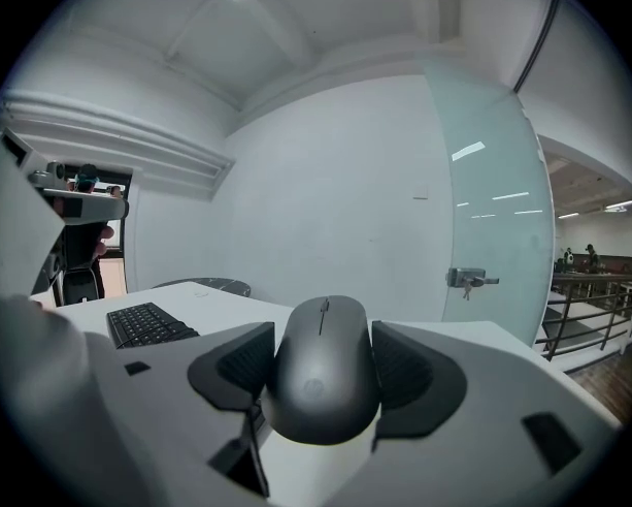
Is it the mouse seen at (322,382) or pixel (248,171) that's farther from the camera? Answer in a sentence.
Seen from the camera, of the mouse seen at (322,382) and pixel (248,171) the further one is pixel (248,171).

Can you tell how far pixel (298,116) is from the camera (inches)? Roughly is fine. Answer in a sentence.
From where the picture was taken, pixel (298,116) is about 46 in away.

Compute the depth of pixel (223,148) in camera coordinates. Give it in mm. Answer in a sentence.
Pixel (223,148) has a depth from the camera of 1744 mm.

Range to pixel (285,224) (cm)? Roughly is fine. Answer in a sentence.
Relative to the camera, pixel (285,224) sits at a depth of 127 cm.

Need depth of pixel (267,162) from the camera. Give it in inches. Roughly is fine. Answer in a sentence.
From the viewpoint of this photo, pixel (267,162) is 53 in away.

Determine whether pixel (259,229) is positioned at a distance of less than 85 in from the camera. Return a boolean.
true

